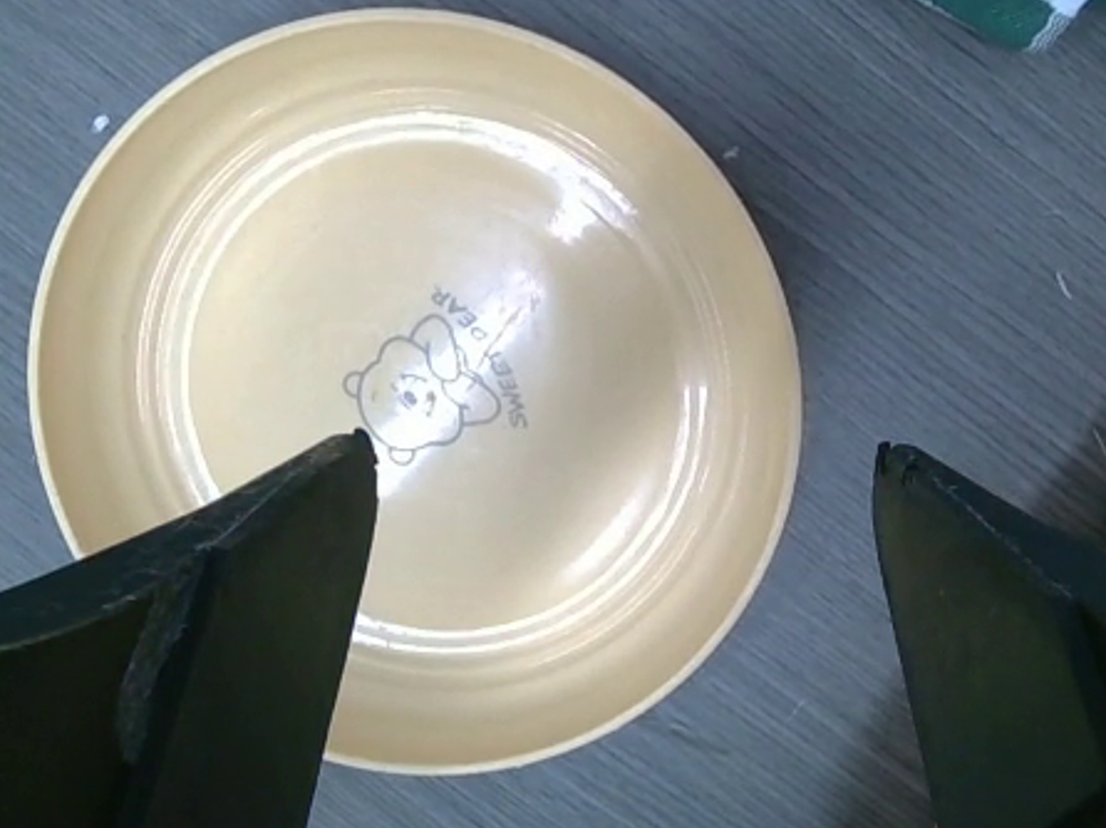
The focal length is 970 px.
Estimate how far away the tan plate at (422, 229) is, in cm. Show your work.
Physical size ≈ 19.6 cm
Edge pixels: (119, 131), (732, 623)
Apparent size = √((732 - 119)² + (623 - 131)²) = 786 px
Depth = focal length × physical size / apparent size = 970 × 19.6 / 786 = 24.2 cm
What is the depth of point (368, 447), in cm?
14.6
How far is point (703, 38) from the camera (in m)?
0.254
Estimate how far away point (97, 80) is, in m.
0.264
